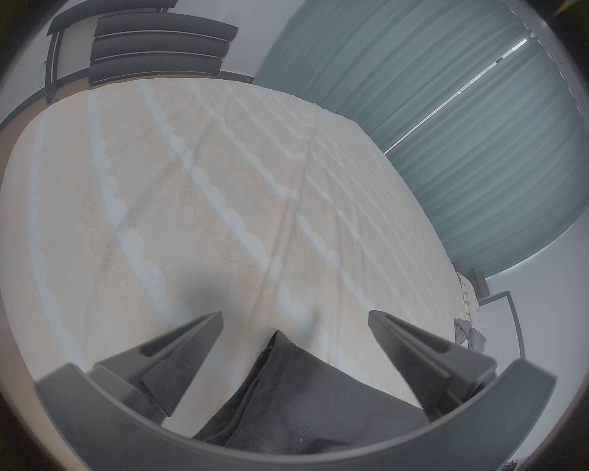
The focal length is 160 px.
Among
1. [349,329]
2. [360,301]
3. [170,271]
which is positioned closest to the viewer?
[170,271]

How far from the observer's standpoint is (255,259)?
0.131 metres

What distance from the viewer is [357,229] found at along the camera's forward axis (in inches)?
9.81

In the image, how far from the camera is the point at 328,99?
1224 mm

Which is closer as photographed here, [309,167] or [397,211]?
[309,167]

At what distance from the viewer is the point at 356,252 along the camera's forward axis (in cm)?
22.0

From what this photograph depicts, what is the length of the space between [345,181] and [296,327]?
279mm

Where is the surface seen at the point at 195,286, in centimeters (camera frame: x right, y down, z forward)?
(-6.6, 3.4, 9.6)

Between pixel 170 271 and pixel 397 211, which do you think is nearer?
pixel 170 271

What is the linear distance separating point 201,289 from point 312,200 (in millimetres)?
167

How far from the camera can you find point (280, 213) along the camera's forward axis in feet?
0.553

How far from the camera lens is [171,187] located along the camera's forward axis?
11.3 cm

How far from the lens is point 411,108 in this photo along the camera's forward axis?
0.900 meters

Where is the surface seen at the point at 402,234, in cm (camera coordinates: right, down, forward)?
(29.2, -0.2, 38.8)

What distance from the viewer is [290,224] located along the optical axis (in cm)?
16.8

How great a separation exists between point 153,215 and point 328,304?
6.74 inches

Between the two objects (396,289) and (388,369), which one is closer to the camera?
(388,369)

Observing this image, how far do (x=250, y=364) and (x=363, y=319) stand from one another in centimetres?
14.0

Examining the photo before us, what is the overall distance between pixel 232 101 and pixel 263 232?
0.848 ft

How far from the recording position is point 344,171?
335 millimetres

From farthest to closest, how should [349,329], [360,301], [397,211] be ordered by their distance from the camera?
1. [397,211]
2. [360,301]
3. [349,329]

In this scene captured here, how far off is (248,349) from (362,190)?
1.169 ft

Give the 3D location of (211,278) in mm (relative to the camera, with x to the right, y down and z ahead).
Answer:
(-58, 30, 105)
